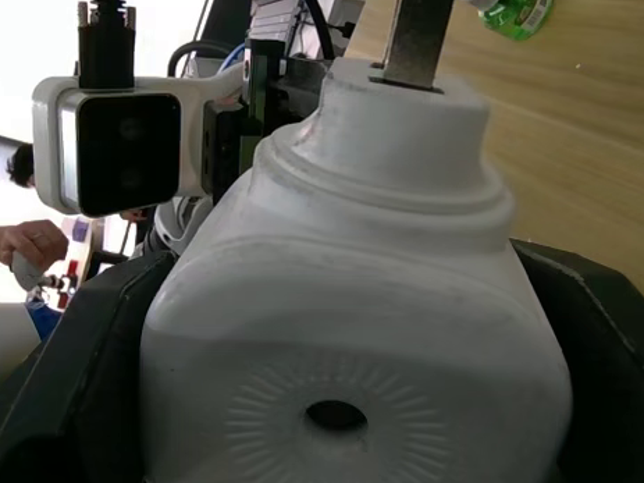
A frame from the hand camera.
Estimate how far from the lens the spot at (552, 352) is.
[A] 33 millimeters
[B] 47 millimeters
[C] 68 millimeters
[C] 68 millimeters
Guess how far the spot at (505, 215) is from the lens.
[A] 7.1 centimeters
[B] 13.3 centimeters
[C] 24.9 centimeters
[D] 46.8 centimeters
[A] 7.1 centimeters
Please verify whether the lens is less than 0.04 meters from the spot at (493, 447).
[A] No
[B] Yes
[A] No
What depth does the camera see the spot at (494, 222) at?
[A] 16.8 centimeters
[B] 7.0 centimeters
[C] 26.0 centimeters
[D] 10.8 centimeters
[B] 7.0 centimeters
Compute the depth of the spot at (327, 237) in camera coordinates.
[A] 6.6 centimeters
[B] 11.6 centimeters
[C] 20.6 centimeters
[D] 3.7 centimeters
[A] 6.6 centimeters
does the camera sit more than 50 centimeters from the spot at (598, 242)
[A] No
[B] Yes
[A] No
